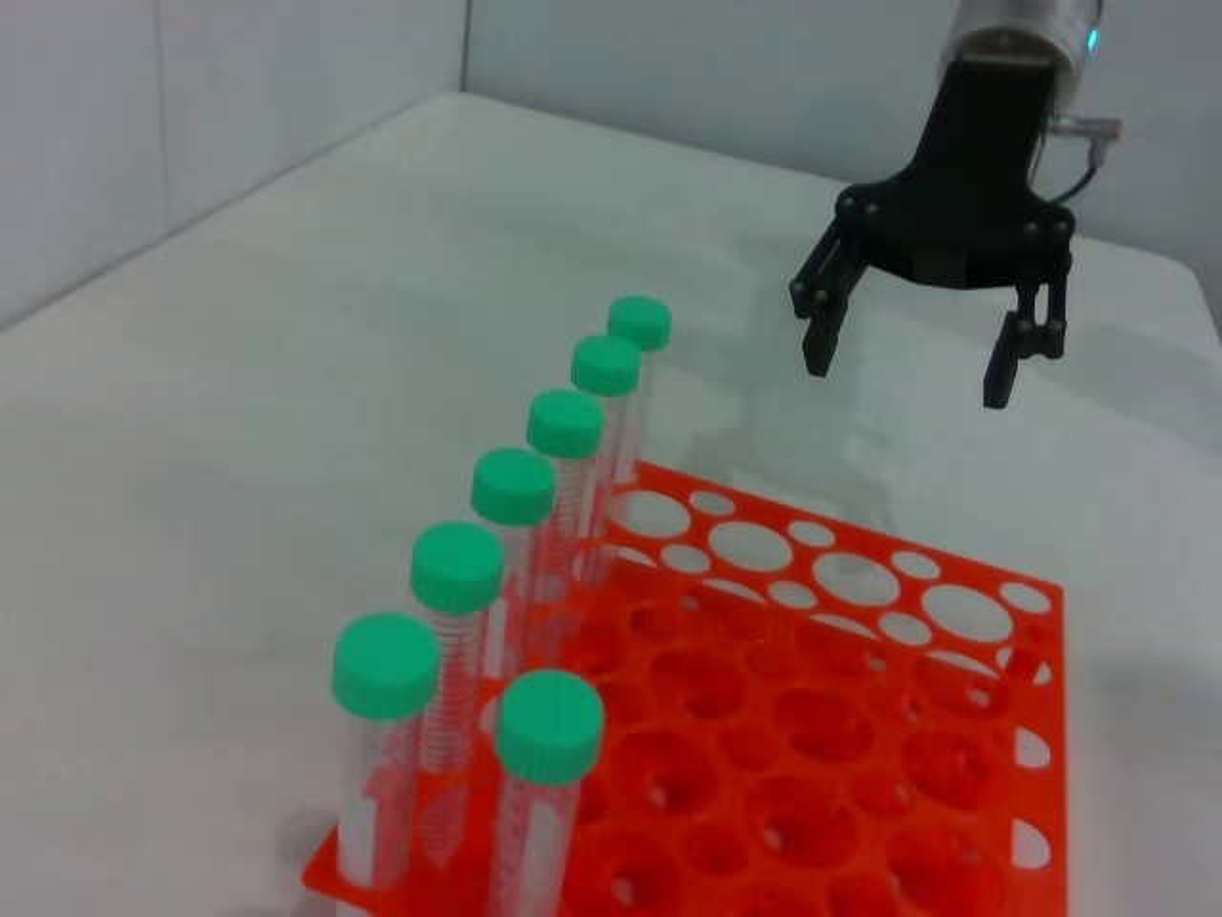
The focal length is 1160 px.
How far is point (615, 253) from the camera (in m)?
0.700
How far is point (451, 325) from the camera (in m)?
0.594
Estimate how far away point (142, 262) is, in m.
0.593
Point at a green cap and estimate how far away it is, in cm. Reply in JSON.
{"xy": [548, 717], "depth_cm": 22.3}
